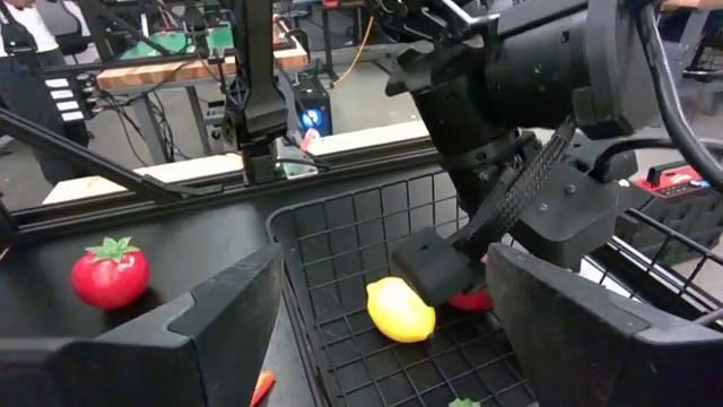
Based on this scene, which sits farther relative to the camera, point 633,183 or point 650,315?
point 633,183

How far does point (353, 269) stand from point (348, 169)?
21.6 cm

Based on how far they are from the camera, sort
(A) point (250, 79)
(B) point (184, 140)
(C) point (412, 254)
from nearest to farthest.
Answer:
(C) point (412, 254) < (A) point (250, 79) < (B) point (184, 140)

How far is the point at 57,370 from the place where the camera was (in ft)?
0.11

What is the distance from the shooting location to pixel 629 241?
1359 millimetres

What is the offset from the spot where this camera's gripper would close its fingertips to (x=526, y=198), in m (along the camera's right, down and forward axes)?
(0.084, -0.020, 0.099)

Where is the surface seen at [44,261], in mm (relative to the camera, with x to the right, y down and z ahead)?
(-408, 79, 473)

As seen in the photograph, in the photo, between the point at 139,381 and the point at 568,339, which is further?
the point at 568,339

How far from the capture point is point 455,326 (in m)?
0.36

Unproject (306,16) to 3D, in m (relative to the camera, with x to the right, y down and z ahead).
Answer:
(-0.531, -1.830, 3.651)

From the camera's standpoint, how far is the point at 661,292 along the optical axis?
0.37 metres

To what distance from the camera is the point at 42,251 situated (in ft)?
1.61

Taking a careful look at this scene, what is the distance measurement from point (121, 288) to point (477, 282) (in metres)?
0.35

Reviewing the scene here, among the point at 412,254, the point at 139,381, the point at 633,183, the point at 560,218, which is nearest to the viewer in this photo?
the point at 139,381

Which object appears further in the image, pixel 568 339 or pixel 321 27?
pixel 321 27

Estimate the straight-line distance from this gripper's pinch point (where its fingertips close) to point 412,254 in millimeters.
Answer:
169

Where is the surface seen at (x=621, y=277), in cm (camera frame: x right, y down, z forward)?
(28.6, 8.4, 39.8)

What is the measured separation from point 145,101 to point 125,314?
1.33m

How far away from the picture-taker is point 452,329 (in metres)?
0.35

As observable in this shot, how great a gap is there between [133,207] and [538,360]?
1.953 ft

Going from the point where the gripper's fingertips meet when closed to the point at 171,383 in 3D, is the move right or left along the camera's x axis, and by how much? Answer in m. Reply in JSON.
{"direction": "left", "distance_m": 0.038}

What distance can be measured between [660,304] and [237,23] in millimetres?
541

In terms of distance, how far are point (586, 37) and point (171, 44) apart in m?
1.80

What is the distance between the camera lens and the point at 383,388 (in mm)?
313

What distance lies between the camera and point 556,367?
0.252 feet

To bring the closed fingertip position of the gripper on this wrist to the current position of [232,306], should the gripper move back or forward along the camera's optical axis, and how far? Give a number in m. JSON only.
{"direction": "back", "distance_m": 0.038}

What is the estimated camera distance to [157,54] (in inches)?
60.04
